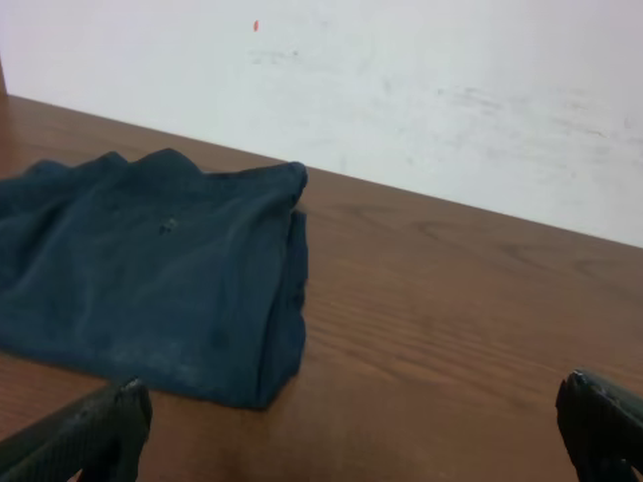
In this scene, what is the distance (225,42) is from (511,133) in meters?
0.387

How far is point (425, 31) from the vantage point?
20.22 inches

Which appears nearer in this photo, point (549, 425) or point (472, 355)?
point (549, 425)

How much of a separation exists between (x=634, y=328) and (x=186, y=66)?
0.619 m

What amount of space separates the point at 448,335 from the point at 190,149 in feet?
1.388

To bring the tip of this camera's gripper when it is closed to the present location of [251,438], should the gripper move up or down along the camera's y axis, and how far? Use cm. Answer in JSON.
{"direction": "down", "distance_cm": 8.4}

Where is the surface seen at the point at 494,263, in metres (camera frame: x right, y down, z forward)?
(0.199, 0.025, 0.485)

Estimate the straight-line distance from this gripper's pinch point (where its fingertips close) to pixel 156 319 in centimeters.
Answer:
21.8

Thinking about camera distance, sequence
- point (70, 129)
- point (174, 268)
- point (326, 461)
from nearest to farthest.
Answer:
1. point (326, 461)
2. point (174, 268)
3. point (70, 129)

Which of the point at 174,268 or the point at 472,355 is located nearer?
the point at 174,268

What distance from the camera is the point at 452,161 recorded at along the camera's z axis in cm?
58.2

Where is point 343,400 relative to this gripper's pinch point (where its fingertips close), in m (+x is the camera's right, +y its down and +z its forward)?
(0.009, 0.075, 0.201)

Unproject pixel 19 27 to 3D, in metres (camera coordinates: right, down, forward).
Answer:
(-0.403, -0.286, 0.611)

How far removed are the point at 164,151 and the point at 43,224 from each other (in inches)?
5.90

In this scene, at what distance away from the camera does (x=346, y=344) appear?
34.0 centimetres

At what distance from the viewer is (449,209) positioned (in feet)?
1.911

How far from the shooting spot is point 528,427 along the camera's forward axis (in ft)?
0.978

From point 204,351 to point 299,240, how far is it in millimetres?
187

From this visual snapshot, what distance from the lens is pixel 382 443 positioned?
272 mm

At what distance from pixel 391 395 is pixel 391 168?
1.211 ft

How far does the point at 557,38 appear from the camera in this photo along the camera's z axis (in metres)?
0.488

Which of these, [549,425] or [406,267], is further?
[406,267]

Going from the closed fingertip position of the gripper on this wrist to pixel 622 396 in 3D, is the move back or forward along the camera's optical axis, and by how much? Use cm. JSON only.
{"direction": "back", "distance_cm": 2.1}

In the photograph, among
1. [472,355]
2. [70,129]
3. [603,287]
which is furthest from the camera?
[70,129]

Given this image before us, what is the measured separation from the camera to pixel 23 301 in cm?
28.2

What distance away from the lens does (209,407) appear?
27.6 centimetres

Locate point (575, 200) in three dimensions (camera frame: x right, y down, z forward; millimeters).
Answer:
(351, -57, 574)
